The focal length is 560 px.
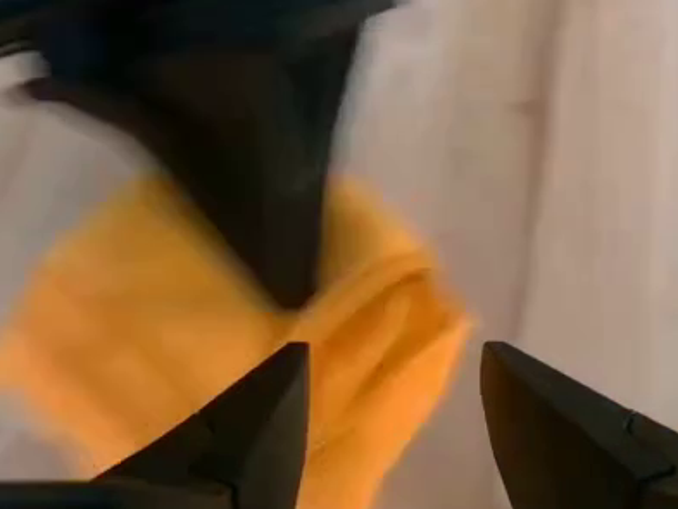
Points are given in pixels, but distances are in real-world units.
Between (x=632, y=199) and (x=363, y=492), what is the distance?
14.1cm

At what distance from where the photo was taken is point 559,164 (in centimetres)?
20.5

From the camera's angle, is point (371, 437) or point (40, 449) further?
point (40, 449)

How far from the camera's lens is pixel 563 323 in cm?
18.7

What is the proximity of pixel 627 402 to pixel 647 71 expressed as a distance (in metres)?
0.130

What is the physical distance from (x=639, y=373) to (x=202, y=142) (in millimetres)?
155

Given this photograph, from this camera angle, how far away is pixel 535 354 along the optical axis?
183mm

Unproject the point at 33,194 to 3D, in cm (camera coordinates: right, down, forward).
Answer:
(-10.9, -2.1, 20.1)

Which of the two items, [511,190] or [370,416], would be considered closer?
[370,416]

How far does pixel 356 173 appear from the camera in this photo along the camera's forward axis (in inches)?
8.04

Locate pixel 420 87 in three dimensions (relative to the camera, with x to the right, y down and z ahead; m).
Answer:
(0.031, -0.064, 0.216)

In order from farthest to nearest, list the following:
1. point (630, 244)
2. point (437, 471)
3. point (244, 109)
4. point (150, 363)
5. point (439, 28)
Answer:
point (439, 28) > point (630, 244) > point (437, 471) > point (150, 363) > point (244, 109)

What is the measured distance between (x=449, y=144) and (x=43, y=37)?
0.137 meters

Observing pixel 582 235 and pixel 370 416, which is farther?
pixel 582 235

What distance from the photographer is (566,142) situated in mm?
208

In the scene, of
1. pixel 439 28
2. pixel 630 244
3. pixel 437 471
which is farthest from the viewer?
pixel 439 28

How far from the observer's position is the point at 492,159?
20.6 cm

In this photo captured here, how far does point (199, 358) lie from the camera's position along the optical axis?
0.138 meters

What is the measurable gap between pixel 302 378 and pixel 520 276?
11.9 centimetres

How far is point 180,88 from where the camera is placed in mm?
114

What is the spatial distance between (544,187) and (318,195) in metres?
0.107

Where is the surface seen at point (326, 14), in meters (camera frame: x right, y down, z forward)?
(-0.002, -0.045, 0.106)

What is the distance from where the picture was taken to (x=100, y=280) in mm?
140
